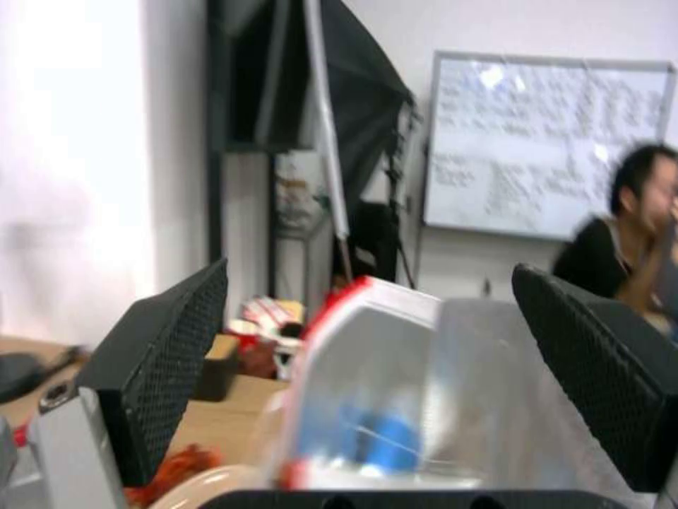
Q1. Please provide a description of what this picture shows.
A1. The picture shows a blurry indoor room seen between two black gripper fingers, with a transparent container holding something blue in front, a cluttered table, black equipment on stands, and a person beside a wall-mounted board.

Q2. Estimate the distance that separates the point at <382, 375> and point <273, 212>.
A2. 41.2 inches.

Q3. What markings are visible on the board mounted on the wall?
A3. The board is covered with lines of dark handwriting.

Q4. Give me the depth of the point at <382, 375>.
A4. 18.1 inches.

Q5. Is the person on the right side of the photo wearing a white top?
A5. No, the person is wearing a black top.

